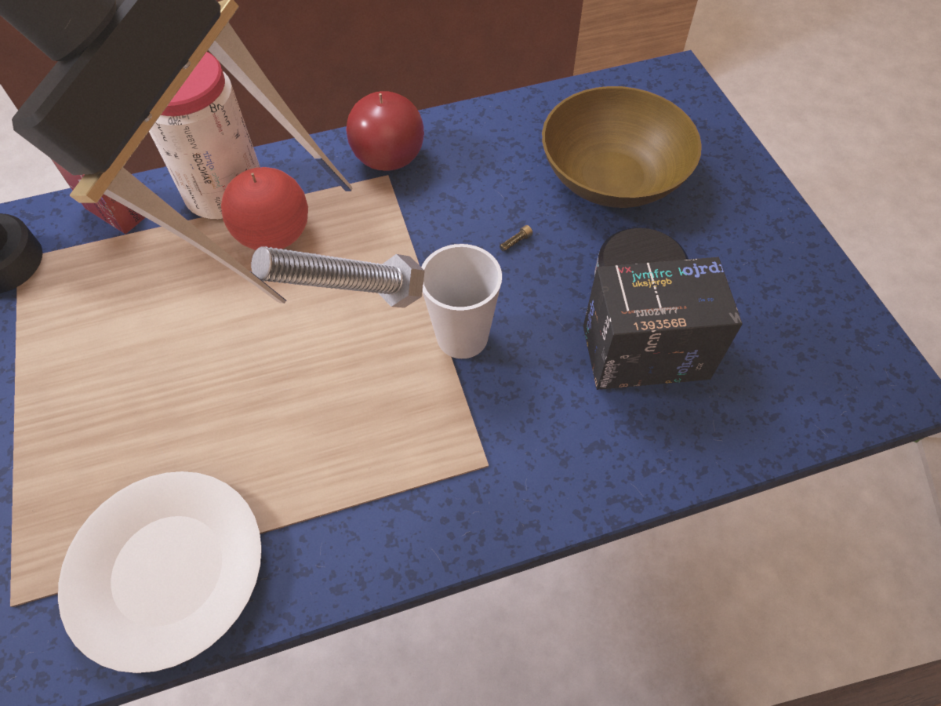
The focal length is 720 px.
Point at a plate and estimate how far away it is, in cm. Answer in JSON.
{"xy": [159, 572], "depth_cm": 54.8}
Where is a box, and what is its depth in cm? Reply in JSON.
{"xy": [659, 322], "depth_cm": 56.3}
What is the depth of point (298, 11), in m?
1.025
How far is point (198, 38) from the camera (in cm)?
34.7
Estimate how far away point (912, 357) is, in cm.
65.1
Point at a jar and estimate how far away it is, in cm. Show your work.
Location: (204, 138)
Opposite edges: (164, 159), (243, 121)
Apparent span = sqrt((243 - 164)**2 + (159 - 121)**2) = 88 px
Physical span ~ 8.2 cm
Distance = focal length * physical span / apparent span = 720 * 8.2 / 88 = 67.1 cm
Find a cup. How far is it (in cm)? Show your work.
Location: (461, 287)
Opposite edges: (461, 244), (461, 358)
Apparent span = 358 - 244 = 114 px
Physical span ~ 10.2 cm
Distance = focal length * physical span / apparent span = 720 * 10.2 / 114 = 64.4 cm
